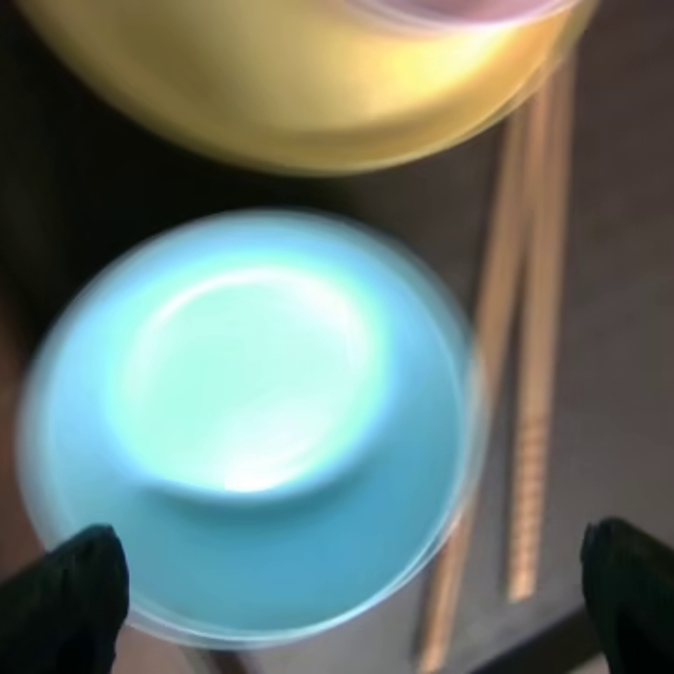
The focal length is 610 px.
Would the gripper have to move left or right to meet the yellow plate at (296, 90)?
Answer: left
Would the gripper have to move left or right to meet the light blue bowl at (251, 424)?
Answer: left
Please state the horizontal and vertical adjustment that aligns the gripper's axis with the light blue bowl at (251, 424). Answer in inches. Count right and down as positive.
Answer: (-1.3, 1.9)
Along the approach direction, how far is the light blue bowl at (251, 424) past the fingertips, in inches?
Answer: 4.2
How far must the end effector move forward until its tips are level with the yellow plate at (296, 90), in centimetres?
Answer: 14.2
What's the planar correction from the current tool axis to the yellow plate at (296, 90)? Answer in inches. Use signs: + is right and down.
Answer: (-0.6, -2.3)
